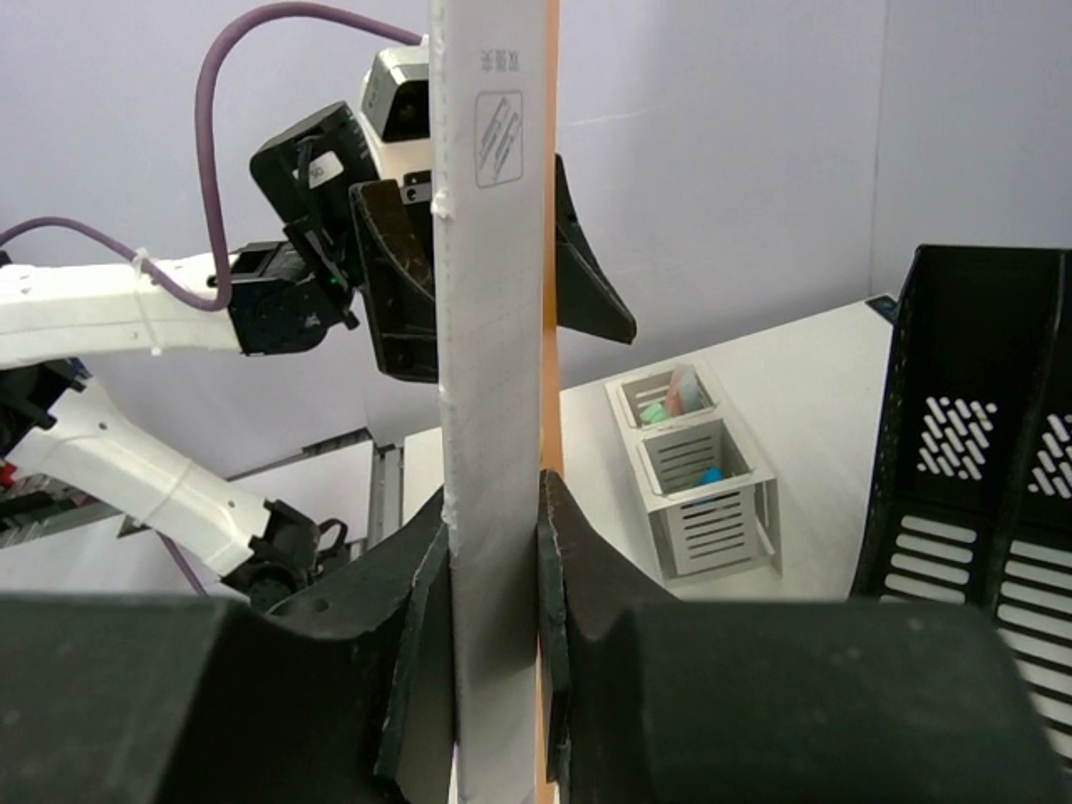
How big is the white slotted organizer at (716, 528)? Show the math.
Real size: about 21.3 cm
Opposite edges: (669, 364), (733, 574)
Size in the image = sqrt((733 - 669)^2 + (574 - 364)^2) = 220 px
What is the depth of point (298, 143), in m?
0.374
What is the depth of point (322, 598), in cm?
7.6
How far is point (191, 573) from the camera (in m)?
0.770
